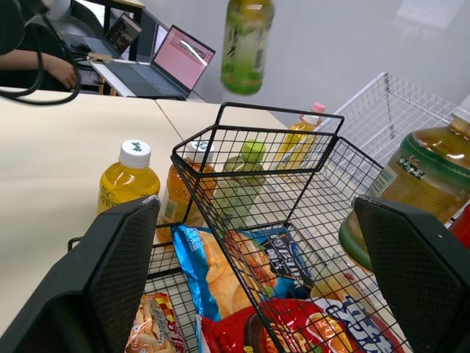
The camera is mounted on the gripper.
<question>In a coordinate system for this image where y increases upward, would the laptop get a higher y value than the white cap at 134,156?</question>
<answer>yes</answer>
<question>To remove the white cap at 134,156 from the shot by discarding one half, right or left, which half goes?</question>
<answer>left</answer>
<question>Taking image rows numbered from the bottom, is the row of the yellow bottle at 129,179 minus the row of the laptop positive or negative?</question>
<answer>negative</answer>
